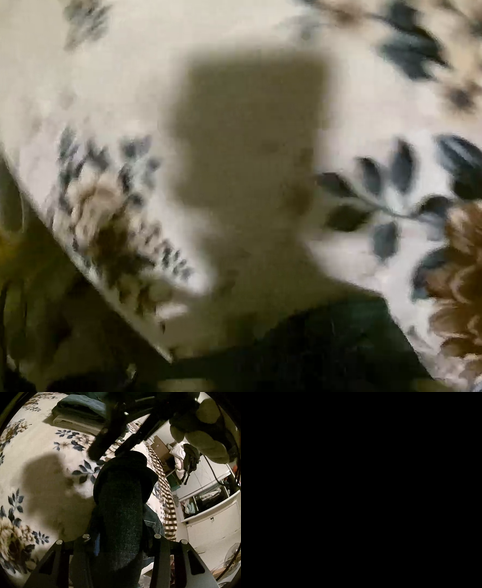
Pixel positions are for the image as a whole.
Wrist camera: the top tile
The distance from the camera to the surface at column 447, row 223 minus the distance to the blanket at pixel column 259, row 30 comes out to -0.031 m.
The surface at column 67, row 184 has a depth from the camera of 0.326 m.
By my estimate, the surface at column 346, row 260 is 0.191 m from the camera.
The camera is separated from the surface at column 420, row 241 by 0.164 m.
